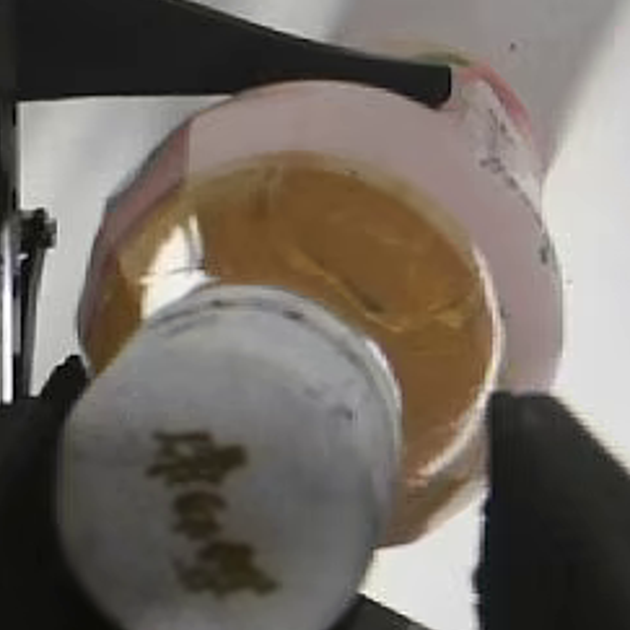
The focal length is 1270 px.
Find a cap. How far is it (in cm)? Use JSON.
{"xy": [234, 449], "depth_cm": 10.7}
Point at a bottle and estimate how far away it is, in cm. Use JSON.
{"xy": [325, 273], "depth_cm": 14.4}
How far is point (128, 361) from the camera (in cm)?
11.2
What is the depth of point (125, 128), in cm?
33.3
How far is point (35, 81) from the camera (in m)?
0.20
